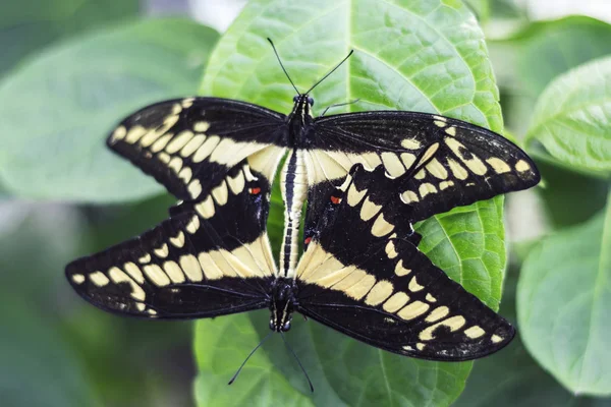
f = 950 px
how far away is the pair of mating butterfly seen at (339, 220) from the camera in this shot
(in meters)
0.244 meters.
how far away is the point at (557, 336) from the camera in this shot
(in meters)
0.236 meters.
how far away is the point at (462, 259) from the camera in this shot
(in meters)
0.224 meters.
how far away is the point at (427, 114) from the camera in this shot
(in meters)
0.224 meters.
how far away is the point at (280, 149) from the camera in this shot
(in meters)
0.258 meters.
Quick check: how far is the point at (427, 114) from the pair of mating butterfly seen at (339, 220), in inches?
1.5 inches.
